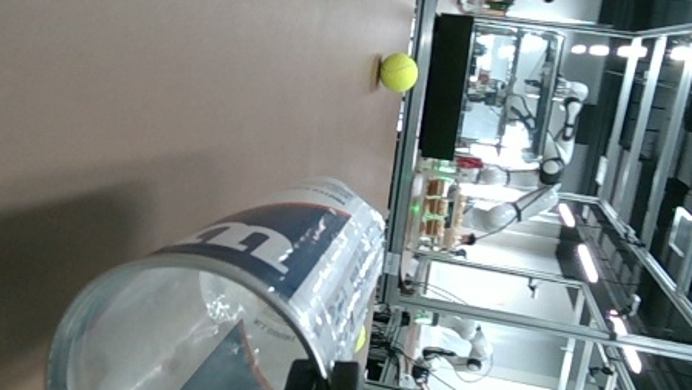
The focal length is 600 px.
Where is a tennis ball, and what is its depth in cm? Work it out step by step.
Position in the image: (399, 70)
Endpoints: (398, 53), (398, 91)
Size in pixels = 91 - 53 = 38 px
Actual size ~ 6.6 cm
Distance from the camera = focal length * actual size / size in pixels = 600 * 6.6 / 38 = 104.2 cm
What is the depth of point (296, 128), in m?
0.600
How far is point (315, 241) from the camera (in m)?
0.176
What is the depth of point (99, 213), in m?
0.288
